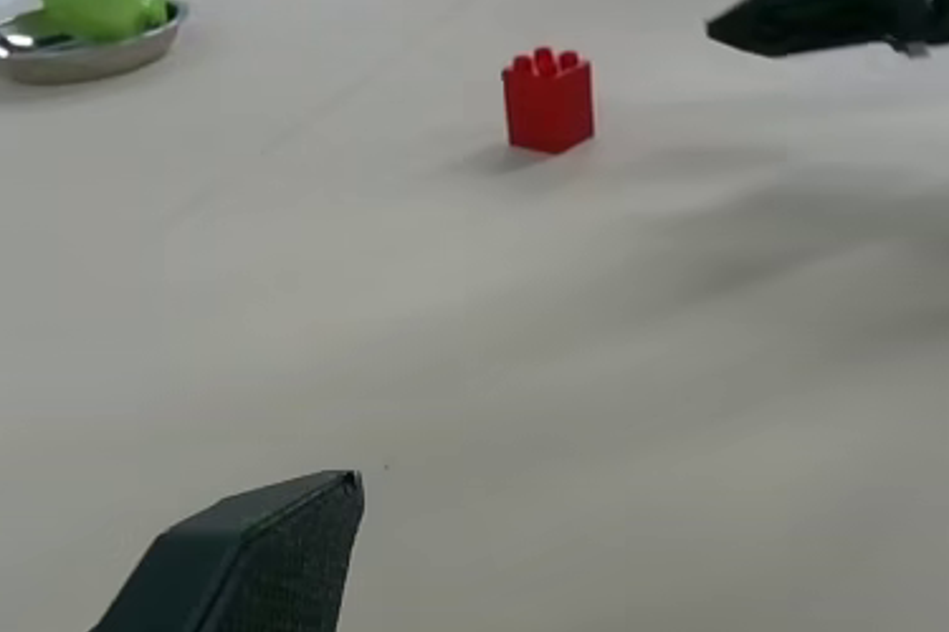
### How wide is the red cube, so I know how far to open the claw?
Around 4.2 cm

